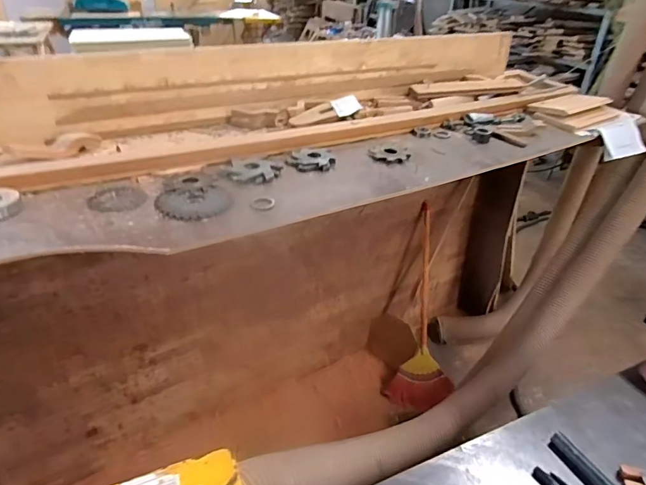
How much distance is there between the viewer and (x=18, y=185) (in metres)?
0.900

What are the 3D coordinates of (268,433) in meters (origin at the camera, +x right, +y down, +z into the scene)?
(-0.248, 0.882, 2.022)

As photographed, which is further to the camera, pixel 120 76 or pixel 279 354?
pixel 279 354

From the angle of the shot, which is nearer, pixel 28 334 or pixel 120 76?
pixel 120 76

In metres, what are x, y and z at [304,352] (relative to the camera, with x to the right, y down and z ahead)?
(-0.078, 0.490, 1.937)

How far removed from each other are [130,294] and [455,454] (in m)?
1.110

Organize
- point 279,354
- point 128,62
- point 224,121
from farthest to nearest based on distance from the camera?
1. point 279,354
2. point 224,121
3. point 128,62

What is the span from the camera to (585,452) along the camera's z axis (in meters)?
0.850

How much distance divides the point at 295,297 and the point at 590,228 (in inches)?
62.27

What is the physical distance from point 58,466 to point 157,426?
336 mm

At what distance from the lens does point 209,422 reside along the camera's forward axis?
6.202ft

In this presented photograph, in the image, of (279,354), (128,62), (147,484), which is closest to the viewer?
(147,484)

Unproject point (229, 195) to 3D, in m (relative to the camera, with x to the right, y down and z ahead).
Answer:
(-0.190, -0.096, 0.907)

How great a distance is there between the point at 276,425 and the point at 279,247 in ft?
2.952

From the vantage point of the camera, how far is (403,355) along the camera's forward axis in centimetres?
203.3

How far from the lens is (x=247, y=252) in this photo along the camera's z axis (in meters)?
1.619

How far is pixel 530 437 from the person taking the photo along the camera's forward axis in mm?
867

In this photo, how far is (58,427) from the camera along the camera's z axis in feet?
4.799

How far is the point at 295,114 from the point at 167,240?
646 mm

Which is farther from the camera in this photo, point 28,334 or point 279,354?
point 279,354

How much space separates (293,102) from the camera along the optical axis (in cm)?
125.2

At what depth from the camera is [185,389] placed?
176.2 centimetres

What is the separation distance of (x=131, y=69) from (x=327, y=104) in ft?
1.715
